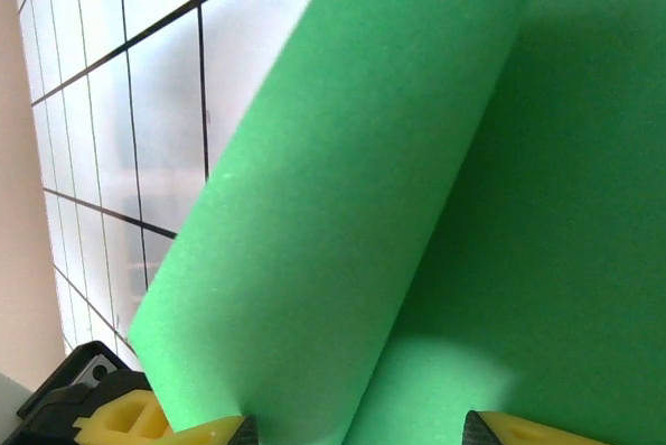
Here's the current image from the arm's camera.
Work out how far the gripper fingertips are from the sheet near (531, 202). ~2.3 inches
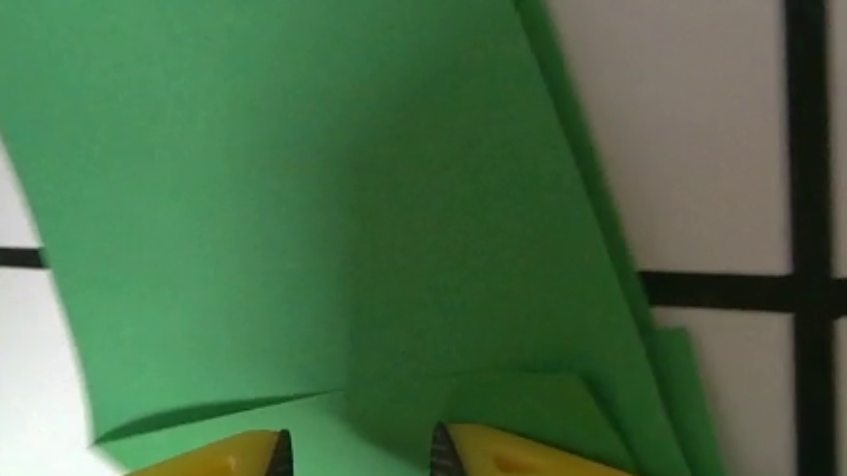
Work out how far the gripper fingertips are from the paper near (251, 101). ~1.9 inches
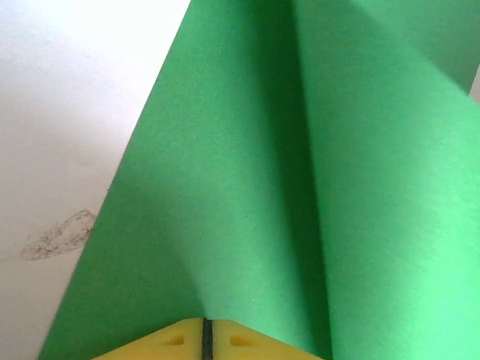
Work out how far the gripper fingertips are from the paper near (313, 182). ~1.9 inches
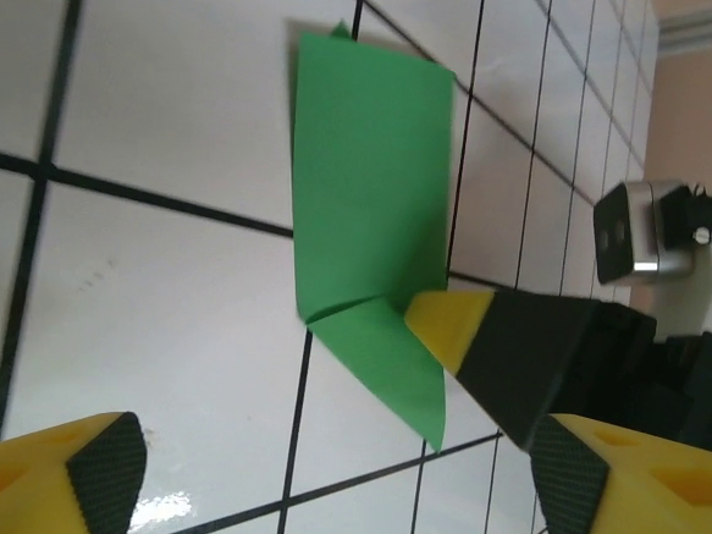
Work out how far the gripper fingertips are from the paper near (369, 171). ~5.1 inches
